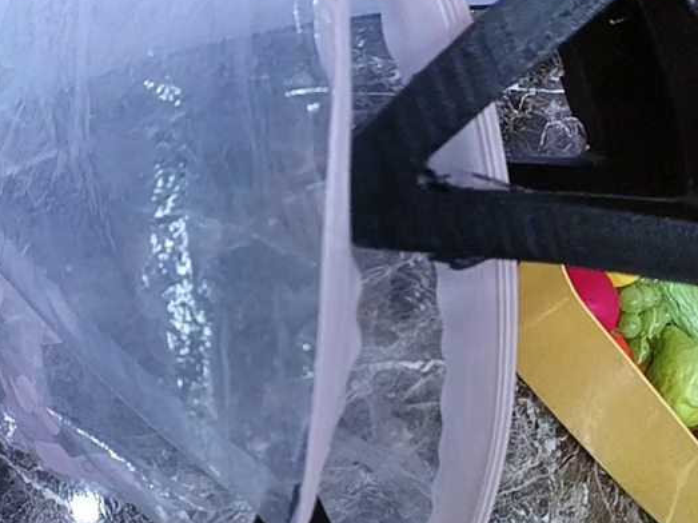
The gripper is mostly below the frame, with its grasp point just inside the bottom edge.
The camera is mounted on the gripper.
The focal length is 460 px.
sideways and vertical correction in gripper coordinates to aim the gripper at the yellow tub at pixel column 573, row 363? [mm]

Shift 160 mm to the right and 54 mm down.

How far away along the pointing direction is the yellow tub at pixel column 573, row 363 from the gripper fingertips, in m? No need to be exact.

0.11 m or so.

